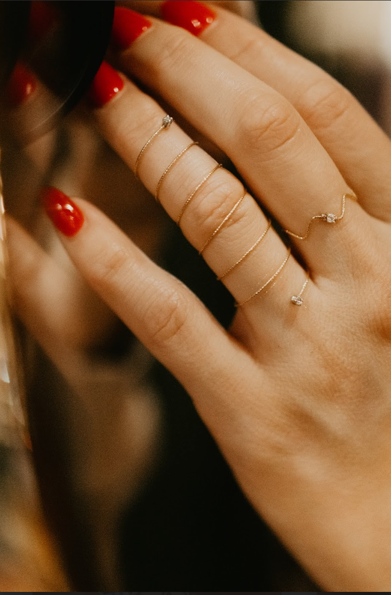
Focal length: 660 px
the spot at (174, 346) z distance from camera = 16.4 centimetres.
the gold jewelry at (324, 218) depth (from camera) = 15.8 centimetres.
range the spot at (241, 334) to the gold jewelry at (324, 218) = 3.8 centimetres.
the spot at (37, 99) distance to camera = 15.7 centimetres.
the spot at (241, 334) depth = 17.3 centimetres.
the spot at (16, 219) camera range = 17.6 centimetres.
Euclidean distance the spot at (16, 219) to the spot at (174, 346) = 5.5 centimetres.
